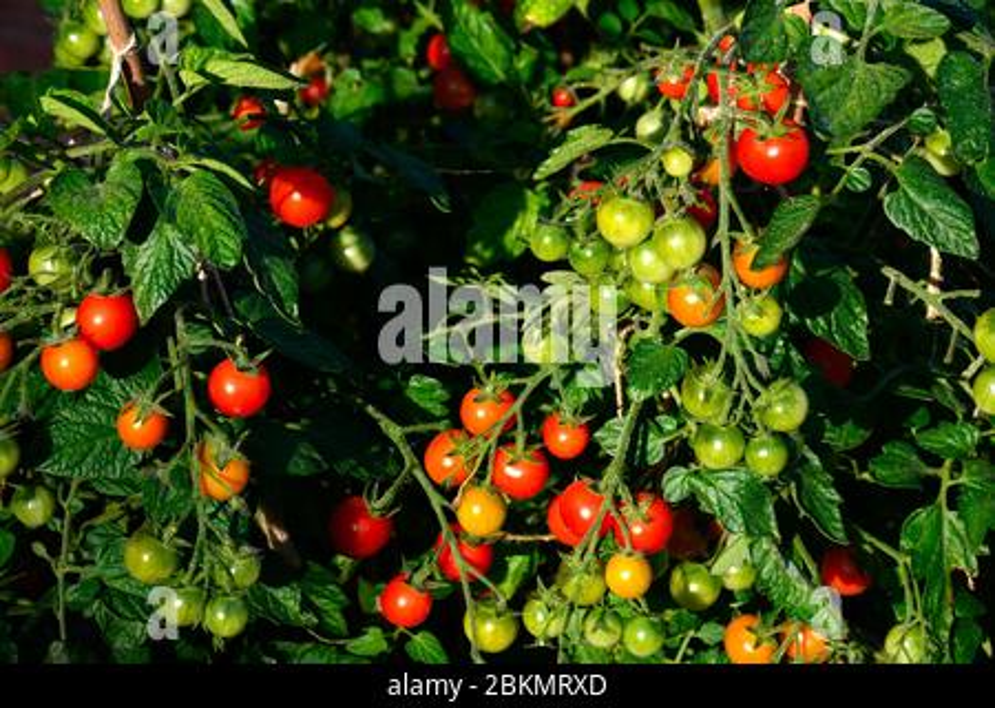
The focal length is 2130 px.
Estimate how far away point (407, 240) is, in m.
1.130
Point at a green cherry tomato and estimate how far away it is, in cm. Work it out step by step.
Pixel: (624, 222)
Edge pixels: (598, 220), (653, 220)
Apparent size = 653 - 598 = 55 px
True size ≈ 2.3 cm
Depth = focal length * true size / apparent size = 2130 * 2.3 / 55 = 89.1 cm
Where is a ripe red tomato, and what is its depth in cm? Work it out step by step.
Pixel: (772, 153)
Edge pixels: (737, 158), (808, 151)
Apparent size = sqrt((808 - 737)^2 + (158 - 151)^2) = 71 px
True size ≈ 3.0 cm
Depth = focal length * true size / apparent size = 2130 * 3.0 / 71 = 90.0 cm
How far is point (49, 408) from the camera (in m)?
0.953
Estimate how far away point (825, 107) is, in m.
0.857
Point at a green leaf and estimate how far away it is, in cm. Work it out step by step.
Pixel: (96, 430)
Edge pixels: (63, 476), (153, 359)
Apparent size = sqrt((153 - 63)^2 + (476 - 359)^2) = 148 px
True size ≈ 6.5 cm
Depth = focal length * true size / apparent size = 2130 * 6.5 / 148 = 93.5 cm
